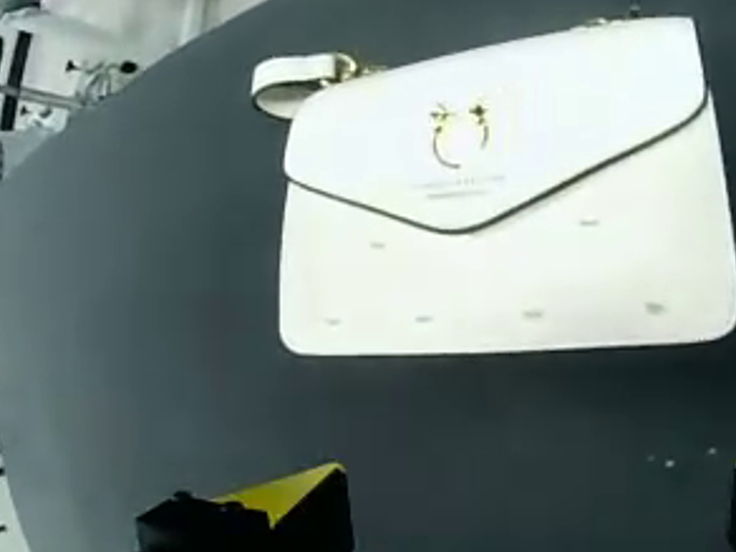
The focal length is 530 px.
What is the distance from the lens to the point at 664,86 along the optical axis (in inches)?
6.23

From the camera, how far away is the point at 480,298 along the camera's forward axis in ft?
0.648

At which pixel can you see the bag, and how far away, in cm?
(510, 187), 18.7 cm

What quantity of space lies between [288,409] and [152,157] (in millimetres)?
251

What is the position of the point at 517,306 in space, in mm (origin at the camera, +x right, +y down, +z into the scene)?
(54, 11, 189)

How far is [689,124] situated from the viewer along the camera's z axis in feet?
0.510

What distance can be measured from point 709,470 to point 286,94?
0.289 meters

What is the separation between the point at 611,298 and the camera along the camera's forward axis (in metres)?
0.170

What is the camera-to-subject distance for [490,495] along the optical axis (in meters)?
0.259

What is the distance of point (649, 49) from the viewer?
0.163m

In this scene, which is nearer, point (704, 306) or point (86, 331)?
point (704, 306)

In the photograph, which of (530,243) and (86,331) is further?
(86,331)

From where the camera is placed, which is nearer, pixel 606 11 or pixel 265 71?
pixel 606 11

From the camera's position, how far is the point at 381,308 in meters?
0.221

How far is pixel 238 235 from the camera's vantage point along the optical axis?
0.363m

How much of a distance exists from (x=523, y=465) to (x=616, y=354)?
7.5cm

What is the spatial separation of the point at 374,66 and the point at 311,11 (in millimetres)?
81

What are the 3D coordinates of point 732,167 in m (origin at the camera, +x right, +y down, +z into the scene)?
(0.159, -0.050, 0.193)
